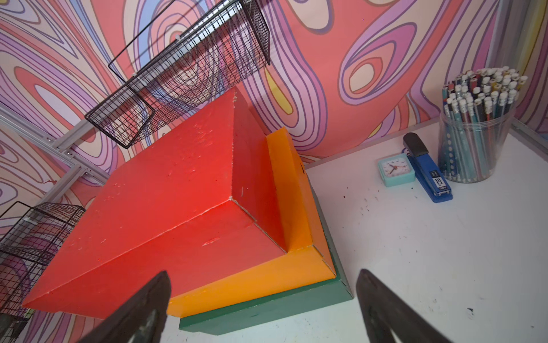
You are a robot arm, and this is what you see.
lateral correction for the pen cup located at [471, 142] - 34.6 centimeters to the right.
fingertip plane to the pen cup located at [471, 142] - 25.1 centimeters.
